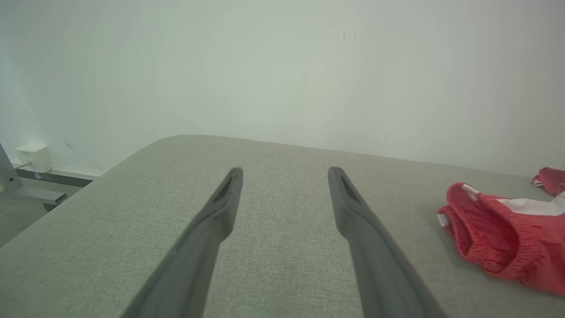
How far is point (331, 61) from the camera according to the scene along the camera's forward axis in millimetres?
556

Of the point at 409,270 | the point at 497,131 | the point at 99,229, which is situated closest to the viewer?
the point at 409,270

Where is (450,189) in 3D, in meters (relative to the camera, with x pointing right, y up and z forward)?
(0.224, -0.028, 0.279)

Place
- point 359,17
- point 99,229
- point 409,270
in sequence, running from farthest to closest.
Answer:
point 359,17 > point 99,229 > point 409,270

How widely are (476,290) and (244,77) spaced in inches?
24.14

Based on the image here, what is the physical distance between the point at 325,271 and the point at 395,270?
0.579 feet

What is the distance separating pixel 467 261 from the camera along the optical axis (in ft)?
0.790

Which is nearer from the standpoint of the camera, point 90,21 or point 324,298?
point 324,298

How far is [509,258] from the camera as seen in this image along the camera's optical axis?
0.669 feet

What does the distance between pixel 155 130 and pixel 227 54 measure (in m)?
0.330

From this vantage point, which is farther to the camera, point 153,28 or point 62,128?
point 62,128

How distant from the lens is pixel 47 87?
0.639 meters

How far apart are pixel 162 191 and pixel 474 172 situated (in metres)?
0.629

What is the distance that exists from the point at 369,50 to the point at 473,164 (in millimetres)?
488

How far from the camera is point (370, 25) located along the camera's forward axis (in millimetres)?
514

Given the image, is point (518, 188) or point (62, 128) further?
point (62, 128)

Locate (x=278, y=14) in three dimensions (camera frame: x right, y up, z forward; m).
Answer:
(-0.009, 0.377, 0.518)

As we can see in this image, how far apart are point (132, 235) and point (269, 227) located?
0.156 m

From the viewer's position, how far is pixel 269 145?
474 millimetres

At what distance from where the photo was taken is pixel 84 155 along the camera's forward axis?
2.414ft

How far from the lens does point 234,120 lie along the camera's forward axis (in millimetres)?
642

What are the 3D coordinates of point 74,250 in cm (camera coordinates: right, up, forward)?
(-22.0, -8.8, 21.6)

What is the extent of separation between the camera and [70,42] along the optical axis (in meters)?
0.576
